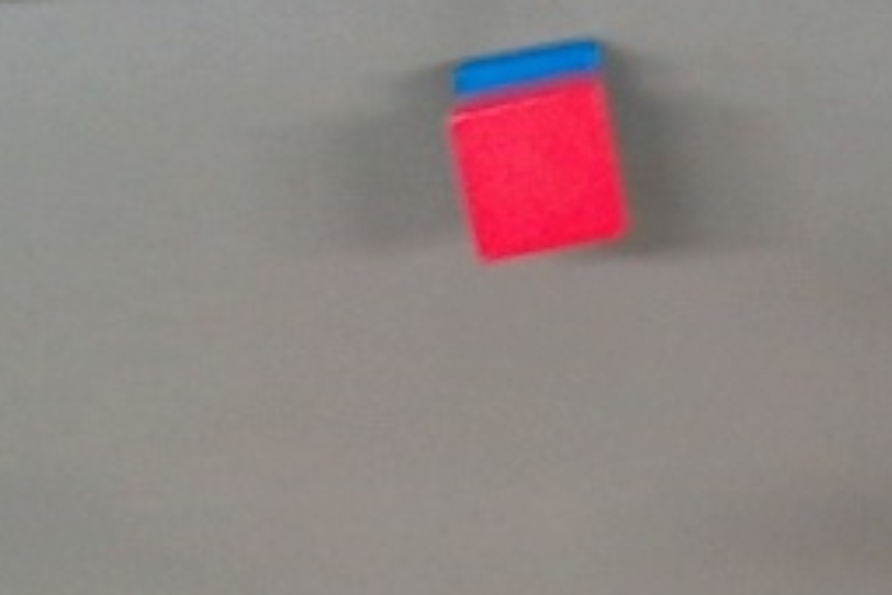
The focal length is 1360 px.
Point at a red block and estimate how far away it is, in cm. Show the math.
Position in the image: (536, 173)
Edge pixels: (523, 90), (552, 248)
Size in pixels = √((552 - 523)² + (248 - 90)²) = 161 px
Actual size ≈ 5.0 cm
Distance from the camera = focal length × actual size / size in pixels = 1360 × 5.0 / 161 = 42.2 cm
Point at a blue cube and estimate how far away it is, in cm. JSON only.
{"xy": [526, 71], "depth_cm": 45.4}
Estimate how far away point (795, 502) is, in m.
0.566
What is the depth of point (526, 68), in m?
0.456
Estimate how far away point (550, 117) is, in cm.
42.0
